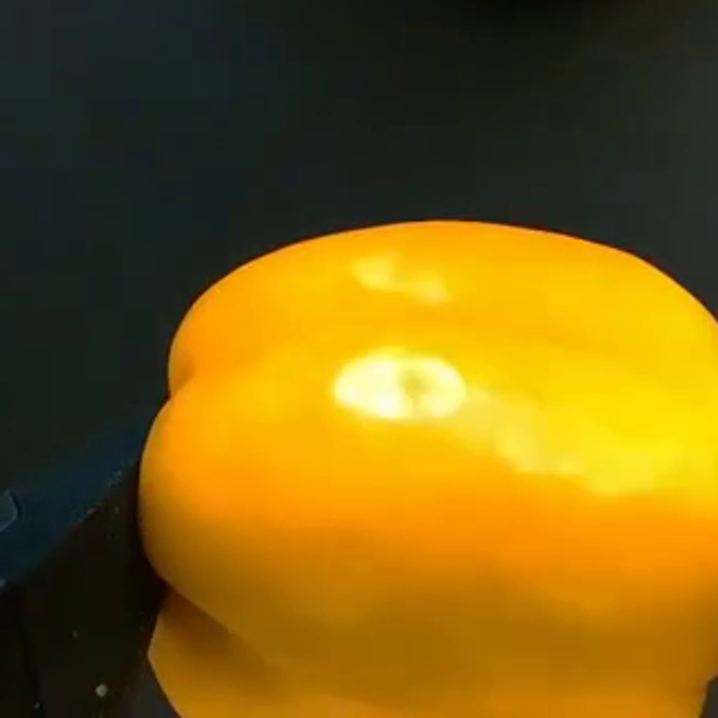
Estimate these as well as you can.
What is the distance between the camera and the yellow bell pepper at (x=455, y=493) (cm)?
6.8 centimetres
